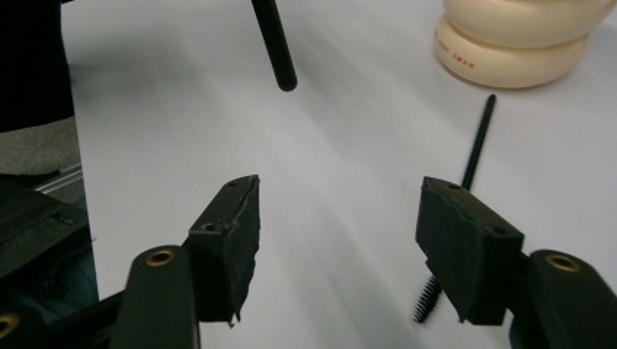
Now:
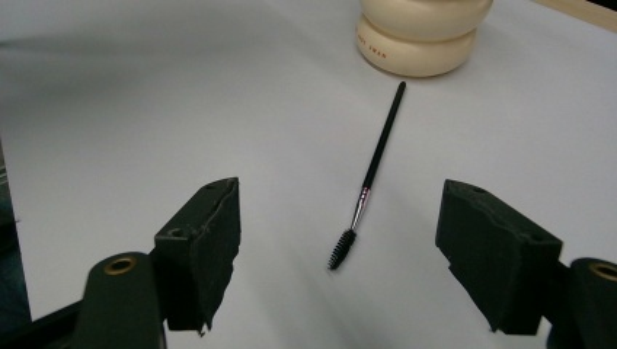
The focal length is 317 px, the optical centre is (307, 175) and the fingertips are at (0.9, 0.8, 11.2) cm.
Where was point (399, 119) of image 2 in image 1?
[488, 135]
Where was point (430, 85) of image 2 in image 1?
[526, 97]
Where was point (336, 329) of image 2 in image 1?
out of view
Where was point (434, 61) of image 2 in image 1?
[532, 71]
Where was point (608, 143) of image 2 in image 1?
out of view
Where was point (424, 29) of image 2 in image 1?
[521, 34]
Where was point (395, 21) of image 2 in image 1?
[485, 24]
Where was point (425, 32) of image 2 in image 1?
[523, 37]
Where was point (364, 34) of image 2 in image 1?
[447, 40]
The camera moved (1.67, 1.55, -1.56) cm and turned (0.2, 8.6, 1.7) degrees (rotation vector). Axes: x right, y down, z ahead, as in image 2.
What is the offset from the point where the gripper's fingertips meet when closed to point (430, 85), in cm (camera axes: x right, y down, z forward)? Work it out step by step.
In image 1: (526, 97)
Lens distortion: small
Corrected for the turn = (526, 97) rotated by (-0.2, -8.6, -1.7) degrees = (460, 99)
Shift in x = 460 - 430 = 30 px
Pixels from centre = 460 - 307 = 153 px
Depth = (focal length * move right - pixels from centre * move ahead) / shift = (317 * 1.67 - 153 * (-1.56)) / 30 = (529.39 - (-238.68)) / 30 = 768.07 / 30 = 25.6 cm
Right of the camera = (x - centre x) * depth / focal length = (430 - 307) * 25.6 / 317 = 9.9 cm
Down from the camera = (y - centre y) * depth / focal length = (85 - 175) * 25.6 / 317 = -7.3 cm
Offset = (right, down, depth) - fingertips = (9.9, -7.3, 25.6) - (0.9, 0.8, 11.2) = (9.0, -8.1, 14.4) cm
Would closing now pinch that exact spot? no
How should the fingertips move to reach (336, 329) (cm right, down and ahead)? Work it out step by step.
In image 1: out of view, so can't triangulate
Depth ≈ 15.3 cm
Right of the camera = (x - centre x) * depth / focal length = (336 - 307) * 15.3 / 317 = 1.4 cm
Down from the camera = (y - centre y) * depth / focal length = (329 - 175) * 15.3 / 317 = 7.4 cm
Offset = (right, down, depth) - fingertips = (1.4, 7.4, 15.3) - (0.9, 0.8, 11.2) = (0.5, 6.6, 4.1) cm
Would closing now pinch that exact spot? no
